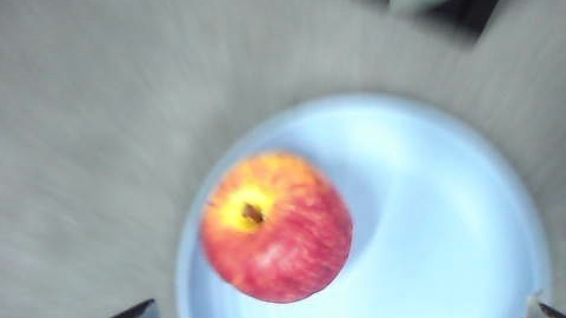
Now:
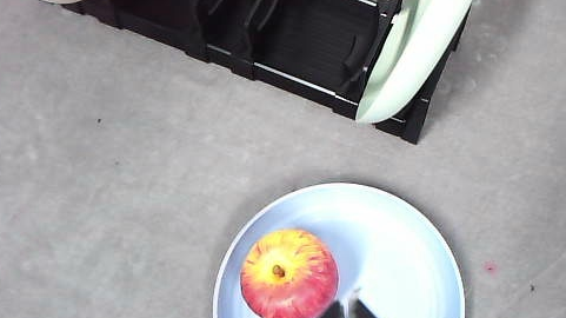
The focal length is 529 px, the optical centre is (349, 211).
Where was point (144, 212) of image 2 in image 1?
[74, 139]
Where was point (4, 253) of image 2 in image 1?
out of view
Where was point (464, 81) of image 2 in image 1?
out of view
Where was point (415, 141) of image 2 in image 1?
[476, 39]
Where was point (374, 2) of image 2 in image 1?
out of view
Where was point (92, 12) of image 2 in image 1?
out of view
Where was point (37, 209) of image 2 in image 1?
out of view
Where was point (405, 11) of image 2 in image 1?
out of view
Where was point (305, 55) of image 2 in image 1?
out of view
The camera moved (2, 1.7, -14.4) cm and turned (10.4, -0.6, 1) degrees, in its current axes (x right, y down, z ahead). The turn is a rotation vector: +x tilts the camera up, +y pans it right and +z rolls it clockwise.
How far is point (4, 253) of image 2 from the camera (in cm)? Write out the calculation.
Match in image 1: out of view, so can't triangulate
Estimated depth ≈ 45.2 cm
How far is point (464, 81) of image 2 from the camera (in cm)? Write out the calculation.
Match in image 1: out of view, so can't triangulate
Estimated depth ≈ 50.3 cm
